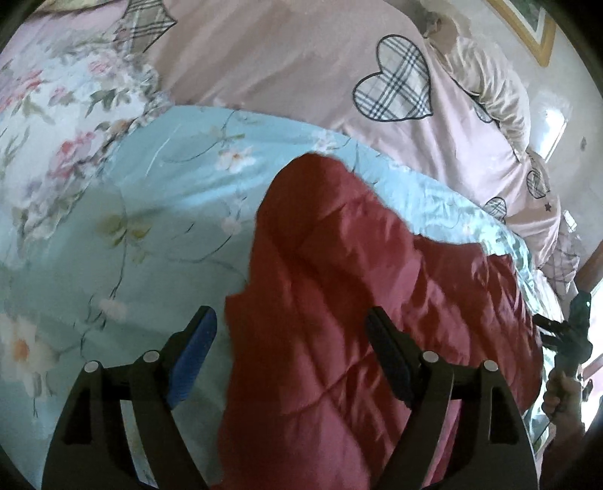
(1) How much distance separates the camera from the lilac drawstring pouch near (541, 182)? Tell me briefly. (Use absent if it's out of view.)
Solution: absent
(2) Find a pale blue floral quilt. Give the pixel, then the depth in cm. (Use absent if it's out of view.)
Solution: (158, 210), 26.4 centimetres
